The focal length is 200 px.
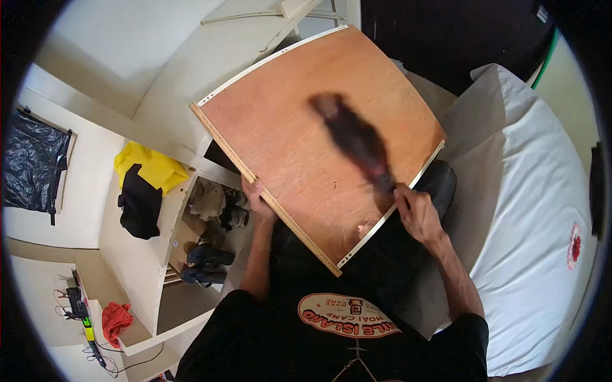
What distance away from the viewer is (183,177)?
14.11 inches

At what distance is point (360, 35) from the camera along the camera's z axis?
0.410 m

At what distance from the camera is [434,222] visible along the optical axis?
0.300m

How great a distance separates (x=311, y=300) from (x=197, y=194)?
0.801m

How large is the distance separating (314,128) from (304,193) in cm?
12.8

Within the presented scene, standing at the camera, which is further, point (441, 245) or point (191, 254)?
point (191, 254)

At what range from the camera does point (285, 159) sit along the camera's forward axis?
35.6cm

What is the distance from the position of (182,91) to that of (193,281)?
2.748 feet

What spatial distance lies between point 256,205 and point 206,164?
18.8 cm

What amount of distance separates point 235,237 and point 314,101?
0.726m

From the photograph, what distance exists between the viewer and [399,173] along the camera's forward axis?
405 millimetres

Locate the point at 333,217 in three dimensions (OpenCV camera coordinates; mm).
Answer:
(52, 49, 368)

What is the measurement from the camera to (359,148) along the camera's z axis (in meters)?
0.377

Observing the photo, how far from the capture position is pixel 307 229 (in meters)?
0.359

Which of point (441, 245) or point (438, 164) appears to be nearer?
point (441, 245)

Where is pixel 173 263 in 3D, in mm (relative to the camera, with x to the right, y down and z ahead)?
(-677, 368, 787)

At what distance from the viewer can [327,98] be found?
358 mm

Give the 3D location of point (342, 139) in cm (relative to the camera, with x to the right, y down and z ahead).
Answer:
(7.3, -10.5, 37.5)

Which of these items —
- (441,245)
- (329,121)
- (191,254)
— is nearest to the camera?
(441,245)

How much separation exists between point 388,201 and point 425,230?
4.48 inches

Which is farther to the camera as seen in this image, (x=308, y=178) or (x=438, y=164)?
(x=438, y=164)

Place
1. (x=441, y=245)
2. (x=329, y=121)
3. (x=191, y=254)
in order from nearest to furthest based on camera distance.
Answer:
(x=441, y=245), (x=329, y=121), (x=191, y=254)

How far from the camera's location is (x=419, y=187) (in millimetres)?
410
